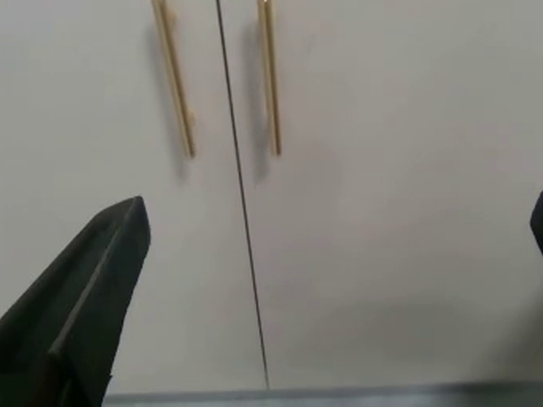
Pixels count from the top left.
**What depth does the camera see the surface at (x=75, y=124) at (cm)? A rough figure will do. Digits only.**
47

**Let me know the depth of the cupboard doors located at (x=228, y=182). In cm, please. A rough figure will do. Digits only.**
51

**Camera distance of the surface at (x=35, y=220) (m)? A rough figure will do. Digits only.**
0.54

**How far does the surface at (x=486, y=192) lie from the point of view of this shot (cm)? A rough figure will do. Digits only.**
51

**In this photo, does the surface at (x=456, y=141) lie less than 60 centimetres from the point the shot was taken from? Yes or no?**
yes

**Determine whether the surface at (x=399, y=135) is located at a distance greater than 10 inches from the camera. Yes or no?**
yes

